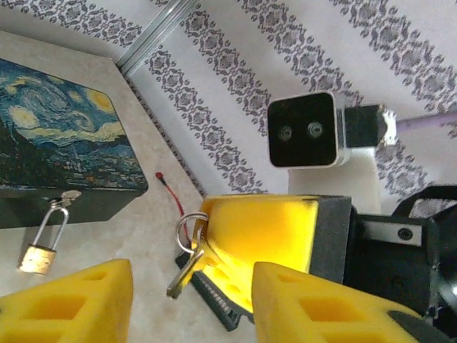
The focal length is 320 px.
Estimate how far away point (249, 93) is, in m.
0.722
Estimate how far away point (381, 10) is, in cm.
59.1
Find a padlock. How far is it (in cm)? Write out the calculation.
Location: (37, 260)
Edges: (31, 272), (64, 205)
Apparent span = sqrt((64 - 31)**2 + (272 - 205)**2) = 75 px
Real span ~ 7.5 cm
Distance from the camera = focal length * real span / apparent span = 320 * 7.5 / 75 = 32.0 cm
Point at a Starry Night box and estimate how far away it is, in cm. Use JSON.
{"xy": [23, 135], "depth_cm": 32.7}
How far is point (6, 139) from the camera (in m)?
0.310
